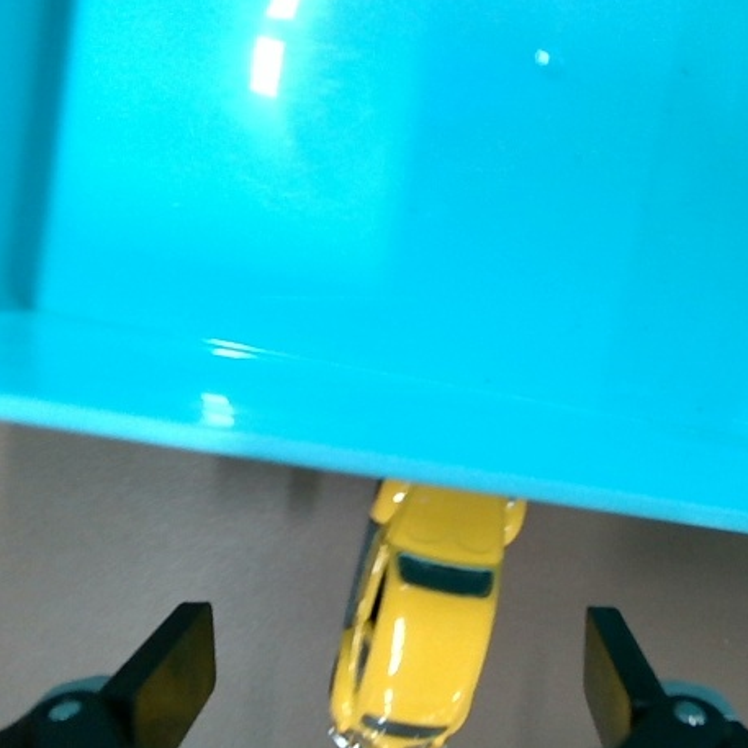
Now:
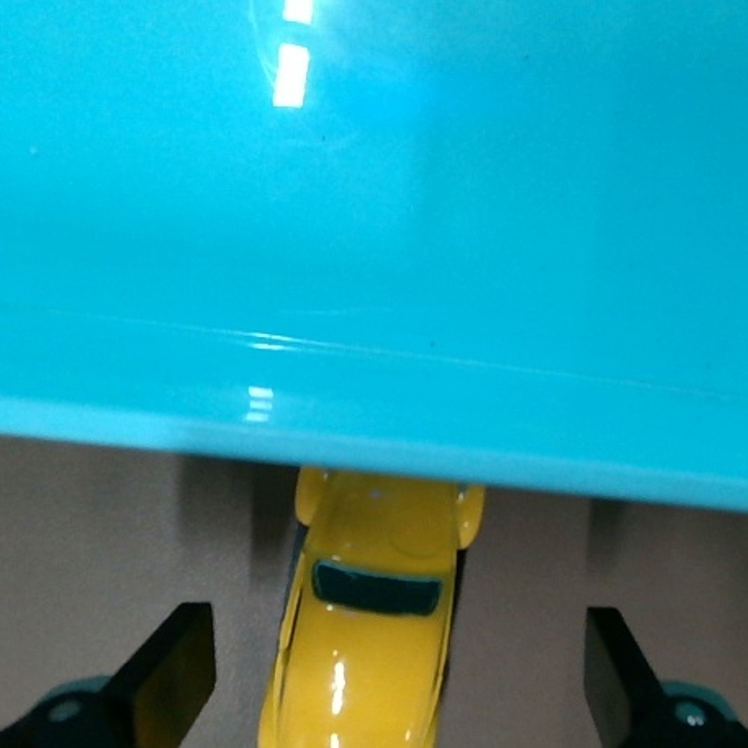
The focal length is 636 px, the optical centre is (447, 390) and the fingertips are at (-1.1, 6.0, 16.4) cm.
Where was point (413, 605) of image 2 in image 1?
[472, 590]
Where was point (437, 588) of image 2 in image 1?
[491, 577]
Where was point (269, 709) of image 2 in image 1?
[346, 667]
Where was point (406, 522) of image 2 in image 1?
[468, 525]
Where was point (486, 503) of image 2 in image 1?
[528, 511]
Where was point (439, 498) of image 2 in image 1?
[493, 506]
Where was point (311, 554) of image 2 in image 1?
[393, 546]
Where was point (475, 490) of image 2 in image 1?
[521, 501]
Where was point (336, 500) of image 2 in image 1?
[415, 505]
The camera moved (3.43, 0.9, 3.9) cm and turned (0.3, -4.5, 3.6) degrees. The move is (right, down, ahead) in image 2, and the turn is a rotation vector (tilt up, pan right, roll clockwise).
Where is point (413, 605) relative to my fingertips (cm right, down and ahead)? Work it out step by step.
Same point in image 1: (472, 590)
Lens distortion: small
Without the rotation = (472, 590) rotated by (-0.3, 4.5, -3.6) degrees = (535, 592)
Disparity in x = 535 - 413 = 122 px
Pixels from centre = 535 - 447 = 88 px
Depth = (focal length · move right - pixels from centre · move ahead) / disparity = (636 · 3.43 - 88 · 3.9) / 122 = (2181.48 - 343.2) / 122 = 1838.28 / 122 = 15.1 cm
Right of the camera = (x - centre x) · depth / focal length = (413 - 447) · 15.1 / 636 = -0.8 cm
Down from the camera = (y - centre y) · depth / focal length = (605 - 390) · 15.1 / 636 = 5.1 cm
From the fingertips = (right, down, depth) - fingertips = (-0.8, 5.1, 15.1) - (-1.1, 6.0, 16.4) = (0.3, -0.9, -1.3) cm
Would closing now pinch that exact spot? yes
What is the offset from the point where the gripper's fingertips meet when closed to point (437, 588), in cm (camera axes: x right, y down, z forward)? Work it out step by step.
Same point in image 1: (491, 577)
Lens distortion: small
Without the rotation = (491, 577) rotated by (-0.3, 4.5, -3.6) degrees = (554, 578)
Disparity in x = 554 - 437 = 117 px
Pixels from centre = 554 - 447 = 107 px
Depth = (focal length · move right - pixels from centre · move ahead) / disparity = (636 · 3.43 - 107 · 3.9) / 117 = (2181.48 - 417.3) / 117 = 1764.18 / 117 = 15.1 cm
Right of the camera = (x - centre x) · depth / focal length = (437 - 447) · 15.1 / 636 = -0.2 cm
Down from the camera = (y - centre y) · depth / focal length = (588 - 390) · 15.1 / 636 = 4.7 cm
From the fingertips = (right, down, depth) - fingertips = (-0.2, 4.7, 15.1) - (-1.1, 6.0, 16.4) = (0.9, -1.3, -1.3) cm
Would closing now pinch that exact spot? maybe
